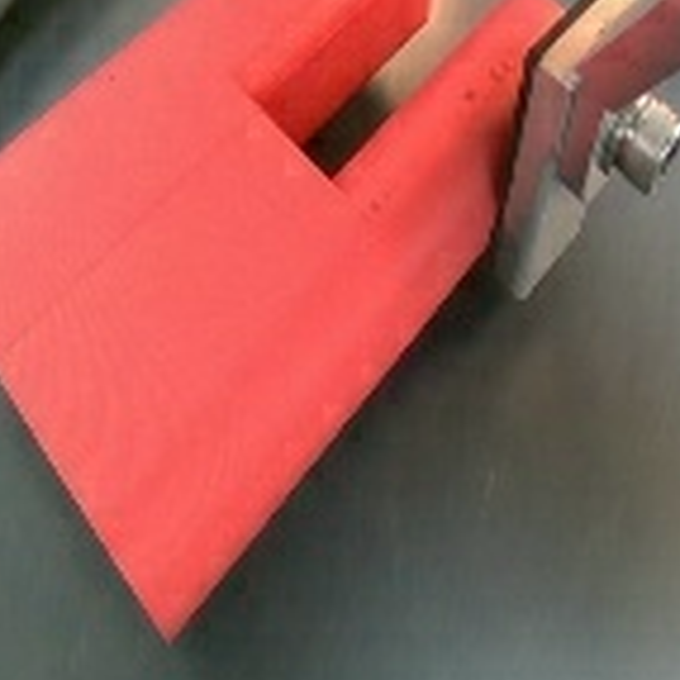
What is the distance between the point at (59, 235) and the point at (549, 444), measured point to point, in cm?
8.8 cm
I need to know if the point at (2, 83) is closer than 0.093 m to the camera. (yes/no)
no
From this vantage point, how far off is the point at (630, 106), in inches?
4.4 in
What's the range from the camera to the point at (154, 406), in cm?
11.0 cm
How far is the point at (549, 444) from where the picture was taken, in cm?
13.3 cm
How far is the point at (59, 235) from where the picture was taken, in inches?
4.7 in
